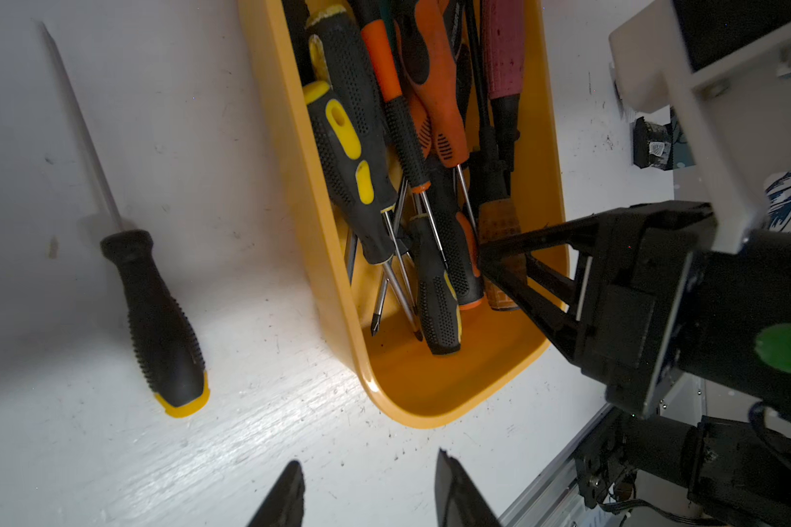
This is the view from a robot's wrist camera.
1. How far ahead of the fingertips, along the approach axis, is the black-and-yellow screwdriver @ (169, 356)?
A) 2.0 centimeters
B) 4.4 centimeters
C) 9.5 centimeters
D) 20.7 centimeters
B) 4.4 centimeters
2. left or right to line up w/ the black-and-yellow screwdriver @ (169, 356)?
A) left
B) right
A) left
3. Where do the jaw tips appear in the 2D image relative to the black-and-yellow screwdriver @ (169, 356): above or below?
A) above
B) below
B) below
